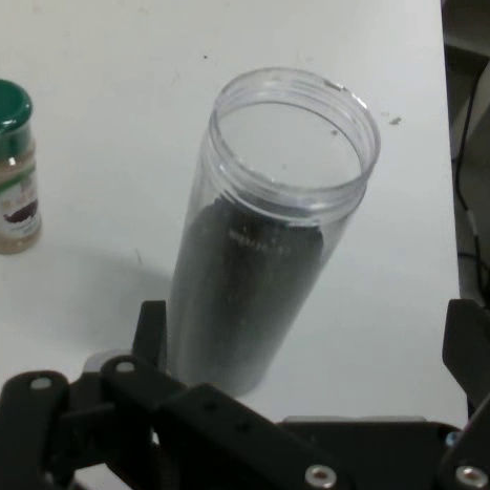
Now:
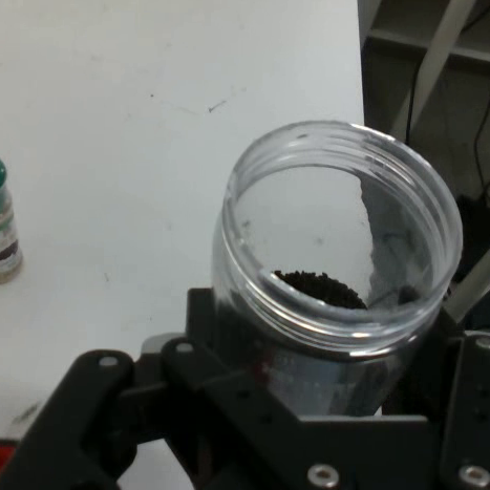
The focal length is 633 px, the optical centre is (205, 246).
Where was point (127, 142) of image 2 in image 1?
[174, 104]
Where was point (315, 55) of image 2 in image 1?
[395, 29]
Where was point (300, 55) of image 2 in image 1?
[378, 28]
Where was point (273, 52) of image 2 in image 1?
[347, 23]
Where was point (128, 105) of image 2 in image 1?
[178, 64]
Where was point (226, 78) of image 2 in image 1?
[292, 45]
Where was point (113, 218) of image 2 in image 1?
[153, 189]
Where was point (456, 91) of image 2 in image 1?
out of view
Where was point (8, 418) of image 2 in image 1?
hidden
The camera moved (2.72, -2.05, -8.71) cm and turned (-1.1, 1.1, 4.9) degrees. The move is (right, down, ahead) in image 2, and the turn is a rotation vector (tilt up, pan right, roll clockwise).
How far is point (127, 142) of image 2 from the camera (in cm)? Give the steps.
In image 1: (174, 104)
Lens distortion: small
Without the rotation = (174, 104) rotated by (1.1, -1.1, -4.9) degrees = (149, 95)
Parallax in y = 95 - 142 = -47 px
Pixels from centre = 95 - 246 = -151 px
Depth = (focal length × move down - pixels from centre × move ahead) / parallax = (633 × (-2.05) - (-151) × (-8.71)) / (-47) = (-1297.65 - 1315.21) / (-47) = -2612.86 / (-47) = 55.6 cm
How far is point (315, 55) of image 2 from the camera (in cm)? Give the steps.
In image 1: (395, 29)
Lens distortion: small
Without the rotation = (395, 29) rotated by (1.1, -1.1, -4.9) degrees = (363, 2)
Parallax in y = 2 - 55 = -53 px
Pixels from centre = 2 - 246 = -244 px
Depth = (focal length × move down - pixels from centre × move ahead) / parallax = (633 × (-2.05) - (-244) × (-8.71)) / (-53) = (-1297.65 - 2125.24) / (-53) = -3422.89 / (-53) = 64.6 cm
